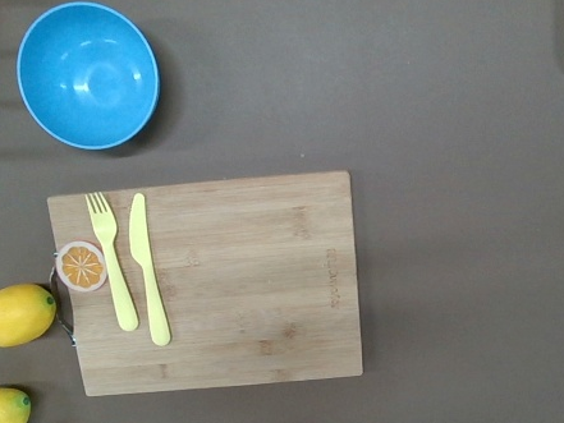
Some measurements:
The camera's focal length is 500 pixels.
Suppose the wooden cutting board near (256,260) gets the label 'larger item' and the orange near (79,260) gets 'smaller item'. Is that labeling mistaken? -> no
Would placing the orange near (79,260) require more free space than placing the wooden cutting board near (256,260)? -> no
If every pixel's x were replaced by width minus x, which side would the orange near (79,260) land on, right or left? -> right
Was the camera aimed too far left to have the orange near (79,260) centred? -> no
